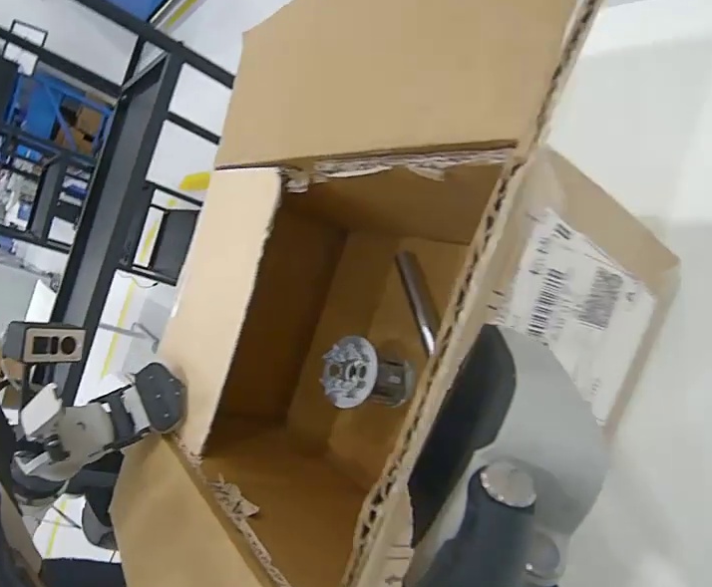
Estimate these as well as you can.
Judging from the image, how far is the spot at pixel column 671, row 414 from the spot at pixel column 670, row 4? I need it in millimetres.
267mm
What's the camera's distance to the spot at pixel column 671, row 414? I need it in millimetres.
300mm
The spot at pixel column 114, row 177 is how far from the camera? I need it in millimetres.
839mm
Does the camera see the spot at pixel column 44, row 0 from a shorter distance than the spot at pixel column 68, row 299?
No
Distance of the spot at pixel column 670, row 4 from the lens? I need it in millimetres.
355mm
